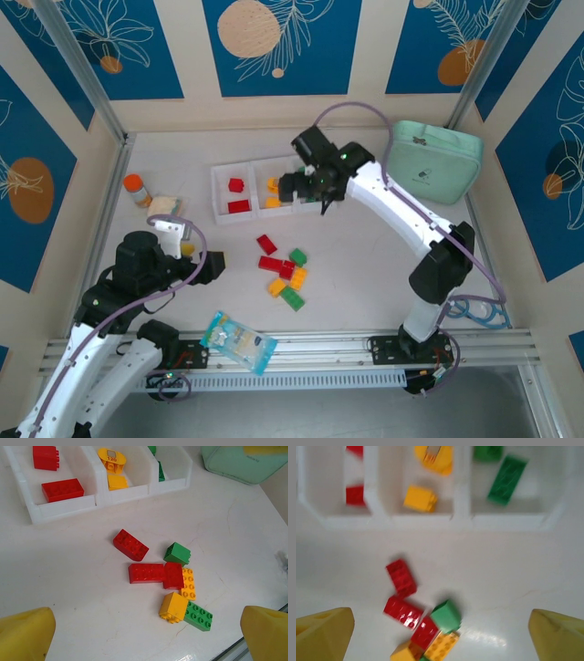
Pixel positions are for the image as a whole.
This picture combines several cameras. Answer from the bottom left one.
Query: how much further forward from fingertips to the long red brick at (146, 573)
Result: 20.7 centimetres along the approach axis.
